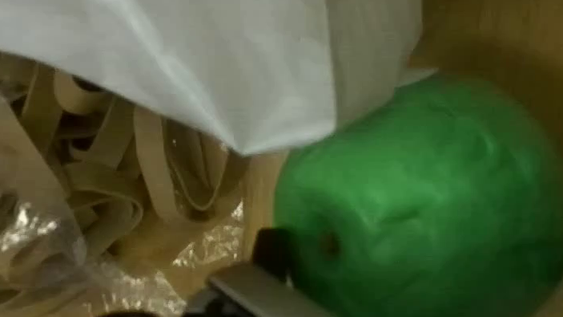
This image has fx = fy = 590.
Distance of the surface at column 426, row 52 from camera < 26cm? Yes
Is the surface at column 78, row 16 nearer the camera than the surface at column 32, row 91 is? Yes
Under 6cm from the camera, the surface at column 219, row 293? No
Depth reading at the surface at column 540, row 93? Roughly 18.5cm
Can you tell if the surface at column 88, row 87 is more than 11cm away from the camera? Yes
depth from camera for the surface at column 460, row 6 Roughly 19.3cm
